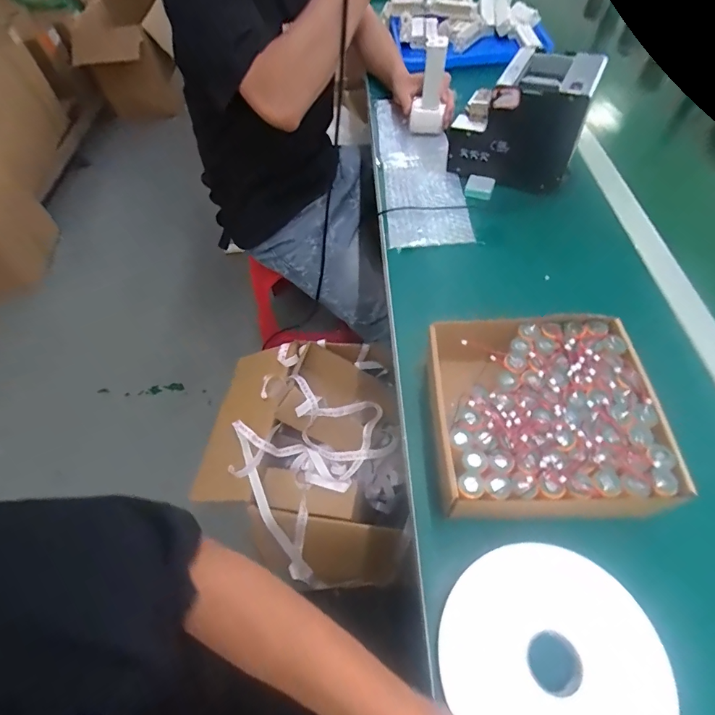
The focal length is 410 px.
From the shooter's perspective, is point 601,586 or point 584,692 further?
point 601,586

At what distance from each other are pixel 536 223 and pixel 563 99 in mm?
156

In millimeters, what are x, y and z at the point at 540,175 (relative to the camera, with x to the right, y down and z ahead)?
(271, -269, 603)

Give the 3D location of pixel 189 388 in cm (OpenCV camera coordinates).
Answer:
(-54.3, 10.2, 131.7)

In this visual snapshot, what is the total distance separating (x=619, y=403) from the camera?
1.211 feet

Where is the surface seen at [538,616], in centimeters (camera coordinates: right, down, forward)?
(14.8, 21.2, 33.4)

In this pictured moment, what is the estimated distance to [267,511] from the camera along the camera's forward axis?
0.710 meters

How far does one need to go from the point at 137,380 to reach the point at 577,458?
1.333m

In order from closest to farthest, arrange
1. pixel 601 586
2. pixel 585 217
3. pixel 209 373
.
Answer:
pixel 601 586, pixel 585 217, pixel 209 373

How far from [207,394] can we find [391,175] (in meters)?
0.927

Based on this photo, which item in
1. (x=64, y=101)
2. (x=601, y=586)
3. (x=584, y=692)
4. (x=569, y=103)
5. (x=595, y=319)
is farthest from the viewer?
(x=64, y=101)

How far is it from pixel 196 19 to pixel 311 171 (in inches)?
12.46

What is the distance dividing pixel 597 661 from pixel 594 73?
0.656 m

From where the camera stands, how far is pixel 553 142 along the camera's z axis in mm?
566

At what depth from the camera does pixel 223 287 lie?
49.54 inches

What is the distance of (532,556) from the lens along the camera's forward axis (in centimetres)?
35.5

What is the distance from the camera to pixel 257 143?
74.6cm

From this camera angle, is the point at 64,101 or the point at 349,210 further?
the point at 64,101

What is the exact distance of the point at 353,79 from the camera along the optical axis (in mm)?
1494

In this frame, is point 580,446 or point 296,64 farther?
point 296,64

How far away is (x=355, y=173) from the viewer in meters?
0.966

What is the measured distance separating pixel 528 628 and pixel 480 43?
109.0 centimetres

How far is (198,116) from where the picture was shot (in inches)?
29.65
